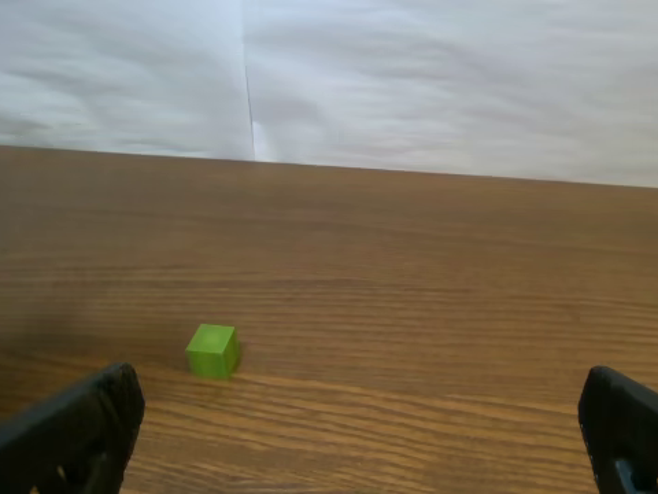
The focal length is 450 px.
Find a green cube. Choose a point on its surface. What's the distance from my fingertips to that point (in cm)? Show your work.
Where the fingertips would meet: at (359, 389), depth ≈ 9.9 cm
Green cube: at (213, 349), depth ≈ 30.8 cm
Forward = object depth − fingertip depth = 30.8 − 9.9 = 20.9 cm
Right of the fingertips ≈ -10.0 cm
Down from the fingertips ≈ 3.6 cm
Straight-line distance = √(forward² + right² + down²) = √(20.9² + (-10.0)² + 3.6²) = 23.4 cm
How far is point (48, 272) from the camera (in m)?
0.423
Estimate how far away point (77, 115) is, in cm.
65.8
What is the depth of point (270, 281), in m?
0.416
